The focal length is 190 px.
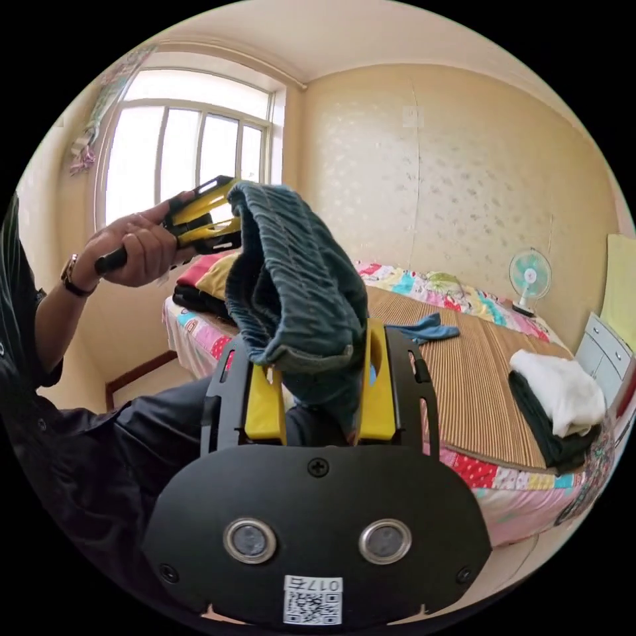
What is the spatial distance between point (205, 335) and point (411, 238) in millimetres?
1844

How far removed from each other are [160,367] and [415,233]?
2.677 meters

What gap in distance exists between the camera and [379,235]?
1.735 m

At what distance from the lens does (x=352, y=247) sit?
6.399 ft

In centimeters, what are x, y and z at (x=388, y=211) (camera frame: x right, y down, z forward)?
(68.0, -113.3, 157.9)

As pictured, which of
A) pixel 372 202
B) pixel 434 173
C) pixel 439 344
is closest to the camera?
pixel 439 344

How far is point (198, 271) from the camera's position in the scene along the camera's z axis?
0.764 meters

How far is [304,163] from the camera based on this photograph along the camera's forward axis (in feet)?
5.841

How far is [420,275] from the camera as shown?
1.544m

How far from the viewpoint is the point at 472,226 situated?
1.201 meters

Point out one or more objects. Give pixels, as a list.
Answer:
- jeans [298,278]
- fan [530,275]
- bed [503,477]

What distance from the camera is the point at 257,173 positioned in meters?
1.694

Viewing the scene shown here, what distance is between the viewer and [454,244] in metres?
1.368

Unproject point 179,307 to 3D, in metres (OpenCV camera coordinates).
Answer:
(-0.724, -0.090, 0.797)

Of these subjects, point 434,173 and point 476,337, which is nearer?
point 476,337

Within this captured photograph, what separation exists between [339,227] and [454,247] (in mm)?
1226

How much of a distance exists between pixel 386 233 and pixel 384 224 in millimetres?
91

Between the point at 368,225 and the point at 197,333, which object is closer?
the point at 197,333
